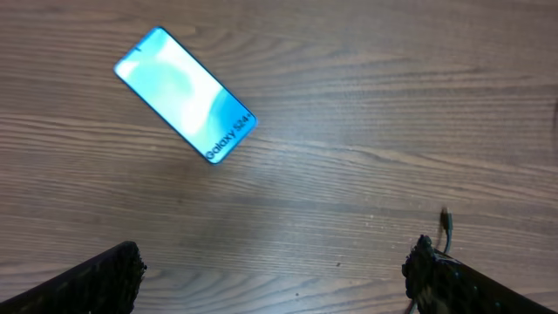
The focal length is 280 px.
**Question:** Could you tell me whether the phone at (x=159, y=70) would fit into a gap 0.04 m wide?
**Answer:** no

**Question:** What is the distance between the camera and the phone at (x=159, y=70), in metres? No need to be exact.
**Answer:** 0.31 m

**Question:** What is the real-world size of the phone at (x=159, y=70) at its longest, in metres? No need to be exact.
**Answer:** 0.16 m

